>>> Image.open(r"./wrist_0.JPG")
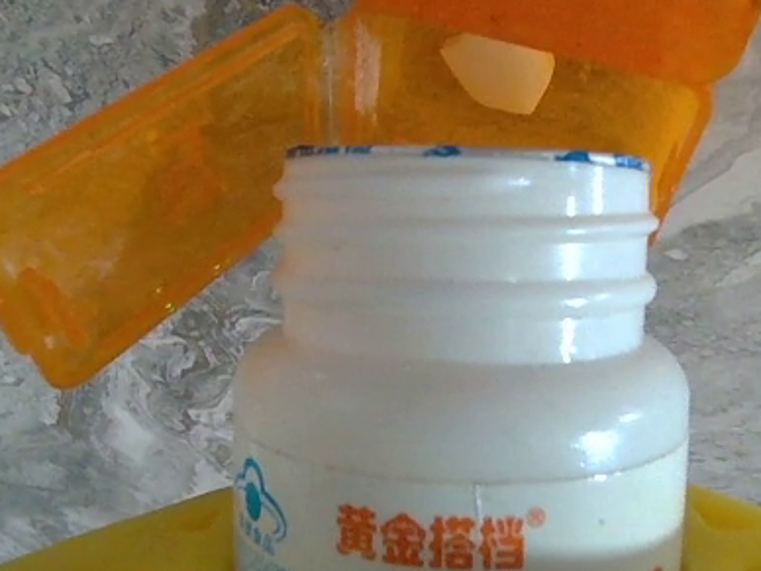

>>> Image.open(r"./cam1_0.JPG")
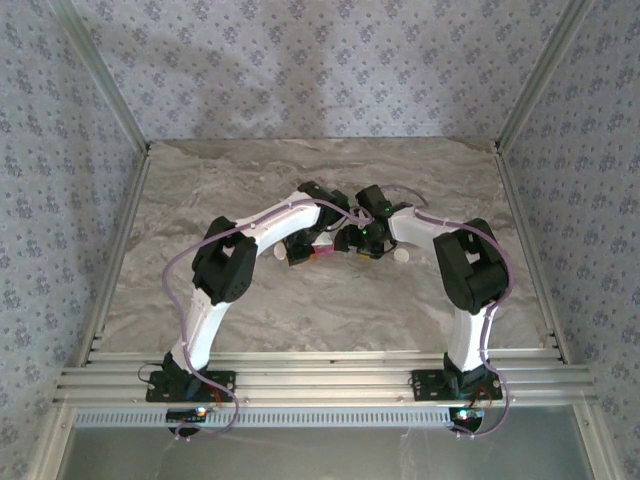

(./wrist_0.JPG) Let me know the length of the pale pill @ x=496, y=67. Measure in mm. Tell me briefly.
Roughly 11 mm.

